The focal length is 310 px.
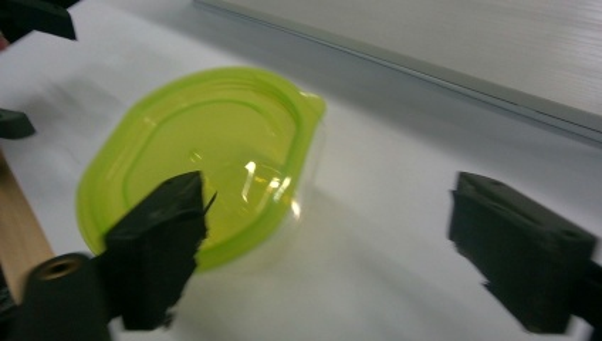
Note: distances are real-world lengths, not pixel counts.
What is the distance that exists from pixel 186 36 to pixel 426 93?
0.236 m

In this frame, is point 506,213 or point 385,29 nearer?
point 506,213

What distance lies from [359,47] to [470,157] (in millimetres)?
110

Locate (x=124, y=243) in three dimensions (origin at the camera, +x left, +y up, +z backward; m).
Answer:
(0.035, -0.015, -0.061)

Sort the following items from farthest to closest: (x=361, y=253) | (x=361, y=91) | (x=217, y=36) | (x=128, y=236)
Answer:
1. (x=217, y=36)
2. (x=361, y=91)
3. (x=361, y=253)
4. (x=128, y=236)

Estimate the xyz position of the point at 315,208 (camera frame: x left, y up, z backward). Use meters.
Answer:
(-0.009, -0.022, -0.175)

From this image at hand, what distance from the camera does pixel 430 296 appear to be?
0.139 metres

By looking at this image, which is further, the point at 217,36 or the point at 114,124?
the point at 217,36

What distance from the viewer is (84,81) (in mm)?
302

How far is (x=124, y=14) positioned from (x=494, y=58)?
0.389m

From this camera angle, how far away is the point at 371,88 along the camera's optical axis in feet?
0.700

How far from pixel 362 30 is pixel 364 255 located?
0.161 m

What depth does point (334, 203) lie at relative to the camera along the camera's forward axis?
17.4 centimetres

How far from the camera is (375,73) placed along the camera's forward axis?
0.721 feet

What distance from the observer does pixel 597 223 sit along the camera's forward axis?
5.48 inches

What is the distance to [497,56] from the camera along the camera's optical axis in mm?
185

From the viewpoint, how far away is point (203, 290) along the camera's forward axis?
165 mm

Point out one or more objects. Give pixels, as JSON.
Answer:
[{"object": "glossy green lid", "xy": [206, 151]}]
